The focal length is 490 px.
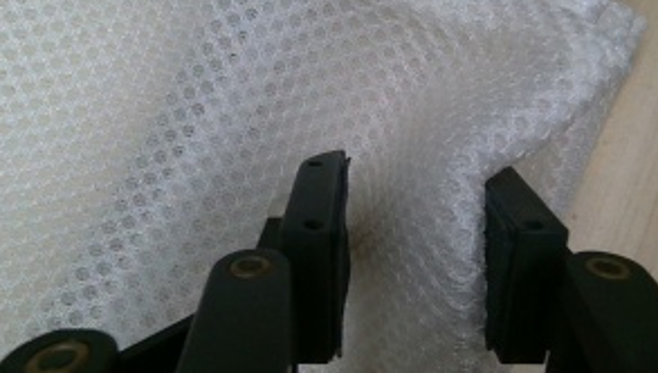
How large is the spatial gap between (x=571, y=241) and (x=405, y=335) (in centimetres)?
5.5

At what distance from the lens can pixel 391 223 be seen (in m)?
0.095

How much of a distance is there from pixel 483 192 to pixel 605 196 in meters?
0.054

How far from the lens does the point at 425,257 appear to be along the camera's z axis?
0.087 meters

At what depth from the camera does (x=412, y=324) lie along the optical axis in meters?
0.089

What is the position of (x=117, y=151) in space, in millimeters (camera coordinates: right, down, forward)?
(-49, -8, 119)

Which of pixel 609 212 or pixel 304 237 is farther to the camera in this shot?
pixel 609 212

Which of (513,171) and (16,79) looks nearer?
(513,171)

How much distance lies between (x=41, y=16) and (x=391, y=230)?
103 millimetres

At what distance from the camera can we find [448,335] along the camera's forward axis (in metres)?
0.083

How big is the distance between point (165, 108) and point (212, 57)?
1.7 centimetres

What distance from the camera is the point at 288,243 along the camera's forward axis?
0.076 meters

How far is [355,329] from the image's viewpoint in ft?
0.325

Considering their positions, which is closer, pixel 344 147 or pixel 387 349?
pixel 387 349

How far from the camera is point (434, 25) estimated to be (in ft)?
0.351

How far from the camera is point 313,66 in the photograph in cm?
11.9

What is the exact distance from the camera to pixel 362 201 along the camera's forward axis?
4.12 inches

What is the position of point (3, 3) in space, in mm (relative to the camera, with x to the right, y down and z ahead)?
(-79, -45, 126)

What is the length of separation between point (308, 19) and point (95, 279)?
0.077m

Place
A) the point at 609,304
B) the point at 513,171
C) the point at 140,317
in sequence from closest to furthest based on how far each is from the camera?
the point at 609,304 < the point at 513,171 < the point at 140,317

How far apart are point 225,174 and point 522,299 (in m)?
0.071

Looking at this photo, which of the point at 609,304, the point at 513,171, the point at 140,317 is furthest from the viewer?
the point at 140,317

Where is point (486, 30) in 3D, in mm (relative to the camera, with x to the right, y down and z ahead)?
(34, -33, 102)
